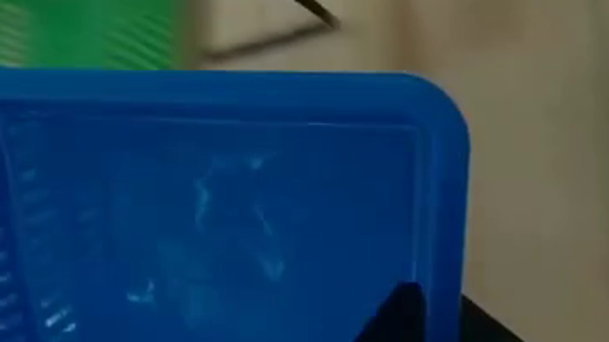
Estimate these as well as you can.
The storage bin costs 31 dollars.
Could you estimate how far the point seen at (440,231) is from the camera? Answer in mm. I'd estimate 77 millimeters.
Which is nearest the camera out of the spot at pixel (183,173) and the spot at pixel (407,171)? Closer: the spot at pixel (407,171)
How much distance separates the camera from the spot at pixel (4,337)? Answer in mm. Its depth is about 204 millimeters.
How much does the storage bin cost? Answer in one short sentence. The storage bin costs 31 dollars.
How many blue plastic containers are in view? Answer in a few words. Just one
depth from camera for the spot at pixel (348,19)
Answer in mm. Its depth is about 429 millimeters.
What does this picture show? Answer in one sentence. A blue plastic container with a rounded corner is seen close up over a pale surface, with a blurry green object behind it and dark gripper parts at the bottom edge.
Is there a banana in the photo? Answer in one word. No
